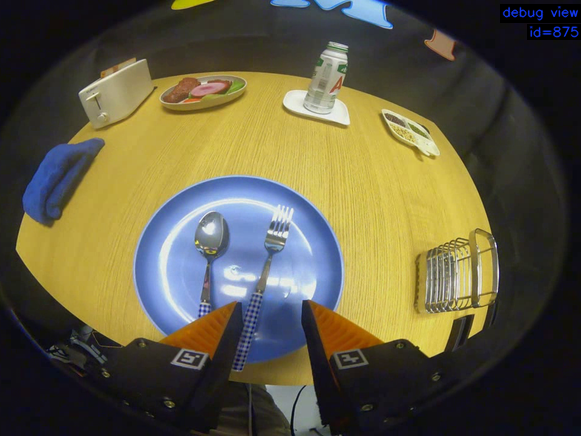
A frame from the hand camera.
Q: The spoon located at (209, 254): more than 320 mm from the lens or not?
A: Nope
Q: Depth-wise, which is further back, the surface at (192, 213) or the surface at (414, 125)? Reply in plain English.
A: Farther: the surface at (414, 125)
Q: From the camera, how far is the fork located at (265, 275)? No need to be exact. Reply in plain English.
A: I'd say 184 mm.
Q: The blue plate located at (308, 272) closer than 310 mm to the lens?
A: Yep
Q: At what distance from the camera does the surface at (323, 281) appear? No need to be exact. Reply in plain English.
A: Depth: 183 mm.
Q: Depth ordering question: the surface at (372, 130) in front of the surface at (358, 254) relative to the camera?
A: Nope
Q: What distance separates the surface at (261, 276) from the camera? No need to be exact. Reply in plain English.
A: Looks like 183 mm.
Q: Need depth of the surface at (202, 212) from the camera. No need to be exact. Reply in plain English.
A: Its depth is about 201 mm.
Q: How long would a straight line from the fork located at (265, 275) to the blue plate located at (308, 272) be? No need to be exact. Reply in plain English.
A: Close to 43 mm.
